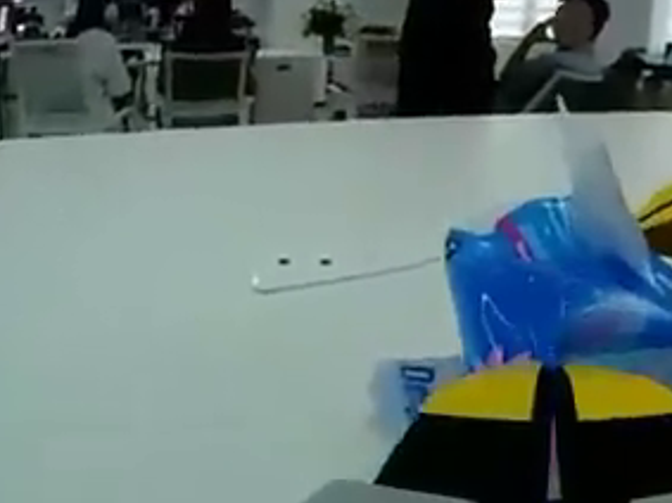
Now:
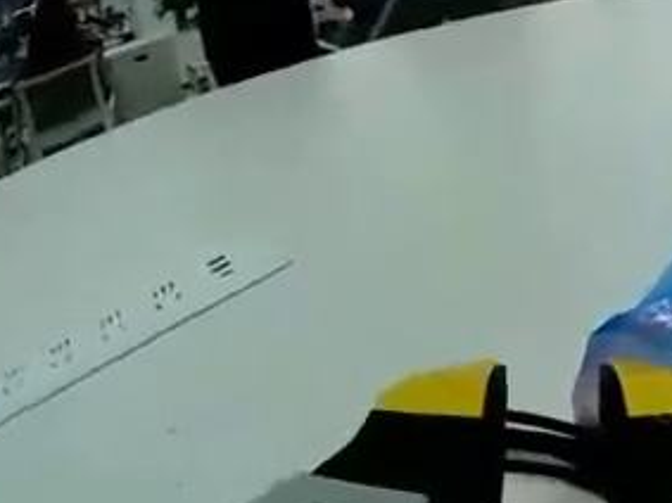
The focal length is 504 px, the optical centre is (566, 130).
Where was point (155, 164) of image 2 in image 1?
[404, 158]
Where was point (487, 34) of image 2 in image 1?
[645, 128]
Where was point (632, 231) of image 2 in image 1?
out of view
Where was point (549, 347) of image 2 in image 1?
out of view
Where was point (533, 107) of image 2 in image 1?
out of view
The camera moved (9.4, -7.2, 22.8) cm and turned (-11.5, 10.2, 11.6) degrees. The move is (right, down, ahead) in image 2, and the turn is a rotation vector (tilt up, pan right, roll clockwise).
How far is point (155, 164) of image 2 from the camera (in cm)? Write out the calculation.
Same point in image 1: (404, 158)
Lens distortion: too large to triangulate
Estimated depth ≈ 40.5 cm
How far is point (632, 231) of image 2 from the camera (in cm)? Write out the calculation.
Same point in image 1: out of view, so can't triangulate
Estimated depth ≈ 28.4 cm
